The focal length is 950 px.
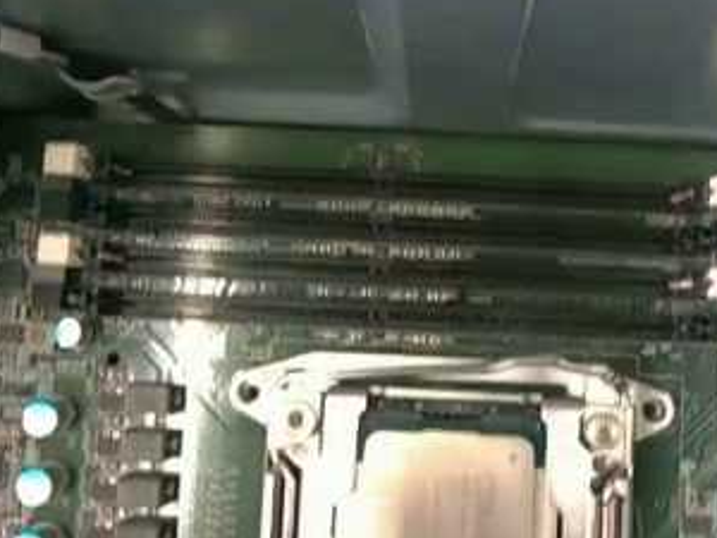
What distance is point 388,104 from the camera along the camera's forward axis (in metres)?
0.214

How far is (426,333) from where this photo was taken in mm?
221

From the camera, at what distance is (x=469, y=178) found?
0.222 meters

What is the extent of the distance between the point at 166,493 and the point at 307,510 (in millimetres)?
32

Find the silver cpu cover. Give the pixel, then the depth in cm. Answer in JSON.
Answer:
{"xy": [617, 508], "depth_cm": 20.8}

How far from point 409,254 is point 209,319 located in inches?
1.92

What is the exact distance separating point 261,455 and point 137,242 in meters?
0.057

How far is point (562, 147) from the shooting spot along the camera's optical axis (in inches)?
8.74

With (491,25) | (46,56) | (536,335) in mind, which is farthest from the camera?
(536,335)

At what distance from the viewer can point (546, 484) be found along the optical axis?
21.0 centimetres

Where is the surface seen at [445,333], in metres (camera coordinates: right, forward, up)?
(0.021, 0.220, -0.015)

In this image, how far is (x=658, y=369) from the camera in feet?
0.711

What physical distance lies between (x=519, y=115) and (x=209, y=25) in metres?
0.074

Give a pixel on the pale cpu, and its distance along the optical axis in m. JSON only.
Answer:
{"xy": [445, 517], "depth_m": 0.210}

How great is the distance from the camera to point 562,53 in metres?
0.169

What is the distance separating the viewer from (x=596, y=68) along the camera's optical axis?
175 millimetres

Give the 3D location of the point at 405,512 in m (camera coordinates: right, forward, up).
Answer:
(0.011, 0.211, -0.054)

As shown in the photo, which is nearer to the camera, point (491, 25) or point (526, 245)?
point (491, 25)

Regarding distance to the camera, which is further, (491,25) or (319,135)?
(319,135)
